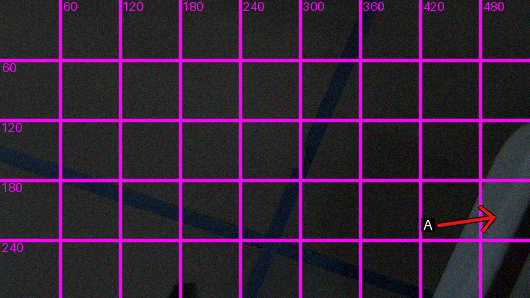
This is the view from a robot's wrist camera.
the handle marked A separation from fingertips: 67 millimeters.
